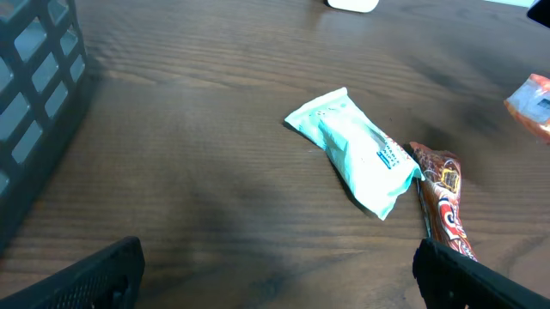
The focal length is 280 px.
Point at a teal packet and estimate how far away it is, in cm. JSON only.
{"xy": [379, 168], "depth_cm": 22.9}
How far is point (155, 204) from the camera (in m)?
0.21
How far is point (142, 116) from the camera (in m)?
0.25
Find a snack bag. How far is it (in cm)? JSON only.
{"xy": [440, 164], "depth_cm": 25.2}
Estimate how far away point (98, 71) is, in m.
0.27
